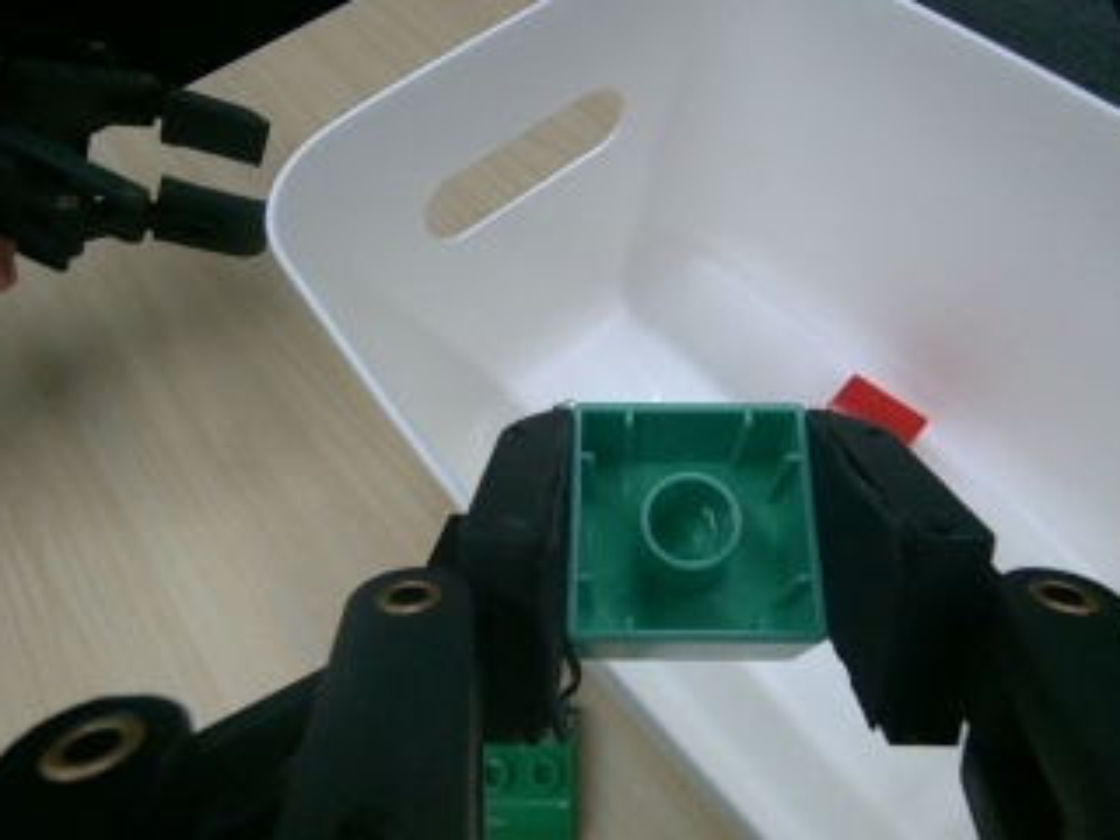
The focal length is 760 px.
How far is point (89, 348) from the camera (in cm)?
36.2
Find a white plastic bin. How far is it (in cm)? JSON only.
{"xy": [862, 201], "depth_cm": 27.0}
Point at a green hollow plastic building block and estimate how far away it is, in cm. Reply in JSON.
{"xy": [698, 586], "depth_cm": 9.4}
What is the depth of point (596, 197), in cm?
29.4
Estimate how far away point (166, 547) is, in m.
0.310
